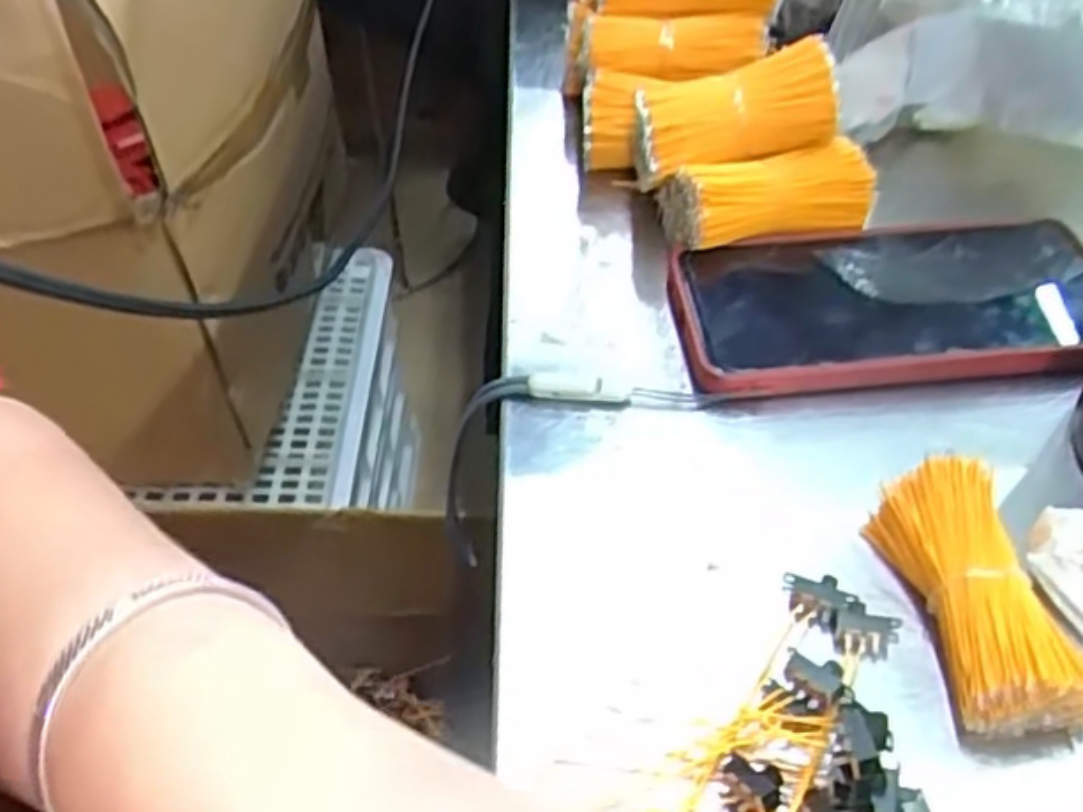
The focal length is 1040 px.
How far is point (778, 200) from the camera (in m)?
0.417
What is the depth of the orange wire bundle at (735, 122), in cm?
43.2
